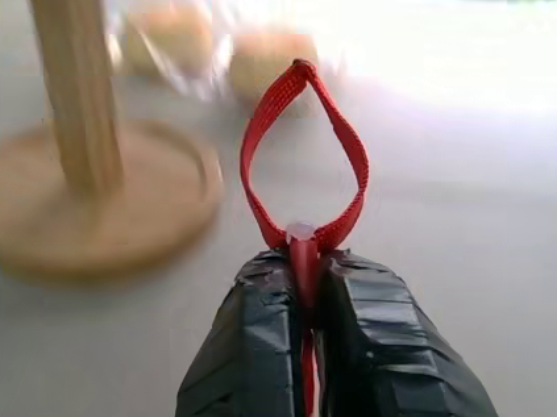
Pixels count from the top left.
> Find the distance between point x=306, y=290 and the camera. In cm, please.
9 centimeters.
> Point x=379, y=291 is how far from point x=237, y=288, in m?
0.02 meters.
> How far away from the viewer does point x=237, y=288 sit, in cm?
8 centimeters.
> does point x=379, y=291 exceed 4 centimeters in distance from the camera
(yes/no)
Yes.
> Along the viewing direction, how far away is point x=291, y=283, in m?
0.08 meters.
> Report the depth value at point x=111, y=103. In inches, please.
9 inches.
